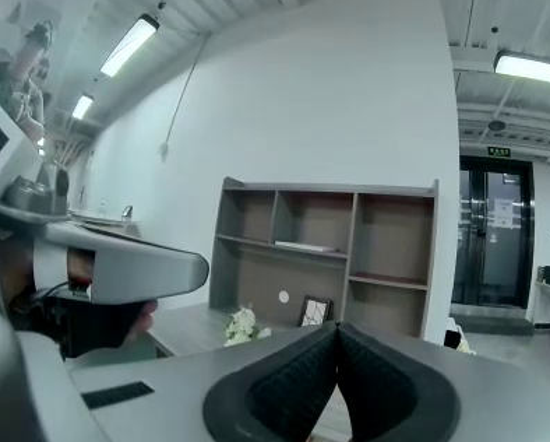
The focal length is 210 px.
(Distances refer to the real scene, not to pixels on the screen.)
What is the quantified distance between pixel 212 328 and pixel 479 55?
267.4 cm

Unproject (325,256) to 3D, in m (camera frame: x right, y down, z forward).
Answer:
(0.197, 0.143, 0.811)

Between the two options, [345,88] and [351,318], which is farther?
[345,88]

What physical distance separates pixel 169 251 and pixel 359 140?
838 mm

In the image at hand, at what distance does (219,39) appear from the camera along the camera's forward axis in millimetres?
1597

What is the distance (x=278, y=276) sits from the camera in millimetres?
928

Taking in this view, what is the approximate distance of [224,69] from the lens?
4.667 feet

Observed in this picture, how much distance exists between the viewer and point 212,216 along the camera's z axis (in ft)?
3.969

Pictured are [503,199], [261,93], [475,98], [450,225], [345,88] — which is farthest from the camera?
[503,199]

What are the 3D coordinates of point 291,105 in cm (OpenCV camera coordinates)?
(5.8, -58.4, 100.4)

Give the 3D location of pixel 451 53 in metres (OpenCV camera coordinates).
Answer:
(1.412, -1.505, 1.107)

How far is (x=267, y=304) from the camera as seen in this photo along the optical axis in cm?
94.9

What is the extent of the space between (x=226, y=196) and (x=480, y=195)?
3.760 metres

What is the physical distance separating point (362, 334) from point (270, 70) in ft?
4.674

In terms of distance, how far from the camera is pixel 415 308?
1.942 feet

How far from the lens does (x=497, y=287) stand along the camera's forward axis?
204.7 cm

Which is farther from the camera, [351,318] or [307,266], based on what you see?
[307,266]

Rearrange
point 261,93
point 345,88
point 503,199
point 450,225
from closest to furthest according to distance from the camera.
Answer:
1. point 450,225
2. point 345,88
3. point 261,93
4. point 503,199

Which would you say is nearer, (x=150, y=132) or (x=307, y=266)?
(x=307, y=266)

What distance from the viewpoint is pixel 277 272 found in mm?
934

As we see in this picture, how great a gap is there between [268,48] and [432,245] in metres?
1.498

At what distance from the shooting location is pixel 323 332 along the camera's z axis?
97 mm

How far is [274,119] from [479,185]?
3.546 meters
